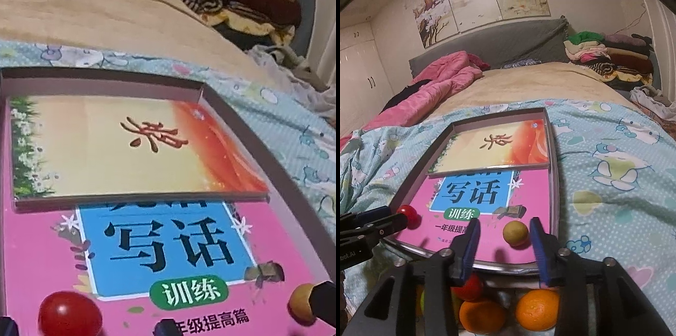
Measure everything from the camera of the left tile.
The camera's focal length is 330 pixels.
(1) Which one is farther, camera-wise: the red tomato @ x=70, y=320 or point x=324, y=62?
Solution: point x=324, y=62
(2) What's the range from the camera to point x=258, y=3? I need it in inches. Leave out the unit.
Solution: 61.6
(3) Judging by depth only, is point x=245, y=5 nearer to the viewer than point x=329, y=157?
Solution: no
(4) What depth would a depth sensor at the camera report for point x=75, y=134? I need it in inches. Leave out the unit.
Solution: 10.1
